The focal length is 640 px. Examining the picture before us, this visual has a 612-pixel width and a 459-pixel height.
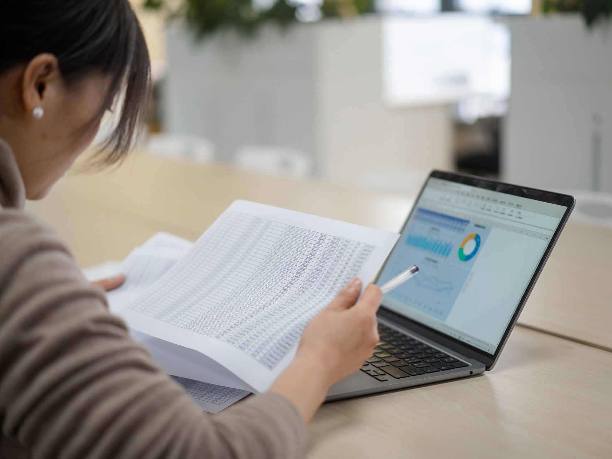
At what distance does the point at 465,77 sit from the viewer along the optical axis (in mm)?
4843

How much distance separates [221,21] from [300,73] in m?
0.67

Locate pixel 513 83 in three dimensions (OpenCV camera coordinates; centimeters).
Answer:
(84, -59, 255)

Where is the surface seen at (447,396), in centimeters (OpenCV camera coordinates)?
(16, 19, 71)

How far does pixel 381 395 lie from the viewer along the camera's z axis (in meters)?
0.72

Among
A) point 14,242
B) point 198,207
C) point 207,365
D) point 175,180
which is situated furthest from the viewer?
point 175,180

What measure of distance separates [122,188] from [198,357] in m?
1.55

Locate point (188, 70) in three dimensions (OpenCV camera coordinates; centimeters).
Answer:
(-82, -112, 448)

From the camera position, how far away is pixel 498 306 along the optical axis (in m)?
0.77

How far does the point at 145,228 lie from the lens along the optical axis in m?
1.60

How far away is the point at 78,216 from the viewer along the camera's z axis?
178 cm

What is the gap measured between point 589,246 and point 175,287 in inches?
34.9

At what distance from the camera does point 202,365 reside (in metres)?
0.70

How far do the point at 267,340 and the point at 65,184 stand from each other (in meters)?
1.76

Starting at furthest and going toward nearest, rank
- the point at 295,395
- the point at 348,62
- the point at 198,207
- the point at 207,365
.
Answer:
1. the point at 348,62
2. the point at 198,207
3. the point at 207,365
4. the point at 295,395

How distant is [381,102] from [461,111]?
50.5 inches

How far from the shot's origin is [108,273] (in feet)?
3.45

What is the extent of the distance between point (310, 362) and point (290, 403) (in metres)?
0.06

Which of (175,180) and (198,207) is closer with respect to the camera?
(198,207)

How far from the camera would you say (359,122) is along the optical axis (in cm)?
391

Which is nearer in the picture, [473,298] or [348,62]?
[473,298]

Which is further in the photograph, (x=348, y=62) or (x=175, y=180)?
(x=348, y=62)

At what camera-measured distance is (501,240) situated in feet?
2.63
